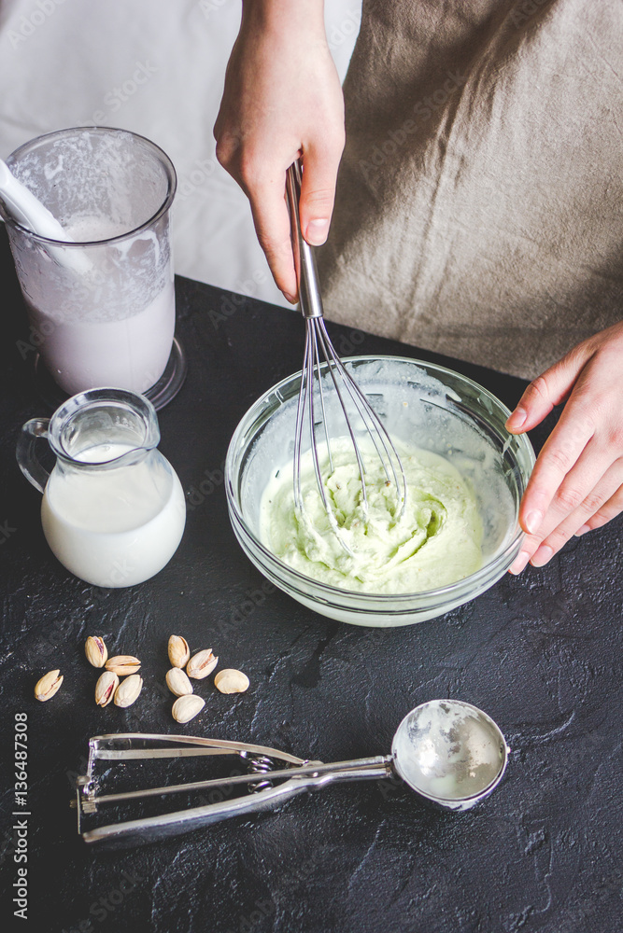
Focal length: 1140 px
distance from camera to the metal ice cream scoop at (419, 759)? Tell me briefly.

Close to 558 mm.

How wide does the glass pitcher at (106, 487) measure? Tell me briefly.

About 71 mm across.

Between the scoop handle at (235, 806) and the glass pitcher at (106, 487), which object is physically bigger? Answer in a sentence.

my pick is the scoop handle

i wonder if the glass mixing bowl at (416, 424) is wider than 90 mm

yes

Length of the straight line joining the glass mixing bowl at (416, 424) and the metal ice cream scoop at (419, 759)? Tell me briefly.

Close to 200 mm.

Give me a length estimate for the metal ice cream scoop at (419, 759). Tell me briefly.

Somewhere around 211 mm.

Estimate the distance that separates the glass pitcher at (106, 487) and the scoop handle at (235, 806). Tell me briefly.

Looks like 178 mm.

